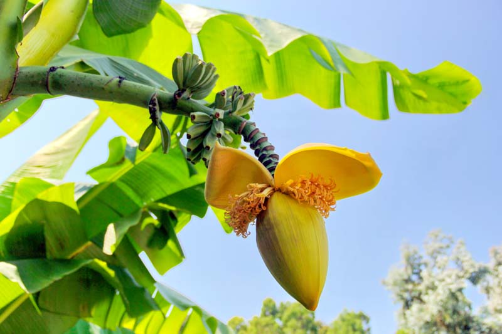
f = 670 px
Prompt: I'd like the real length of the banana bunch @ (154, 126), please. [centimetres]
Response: 10

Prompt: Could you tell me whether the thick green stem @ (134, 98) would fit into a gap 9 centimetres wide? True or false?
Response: True

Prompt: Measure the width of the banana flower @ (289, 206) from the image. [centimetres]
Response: 25

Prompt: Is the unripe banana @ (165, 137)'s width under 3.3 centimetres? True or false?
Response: True

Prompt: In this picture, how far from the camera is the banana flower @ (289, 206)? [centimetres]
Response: 111

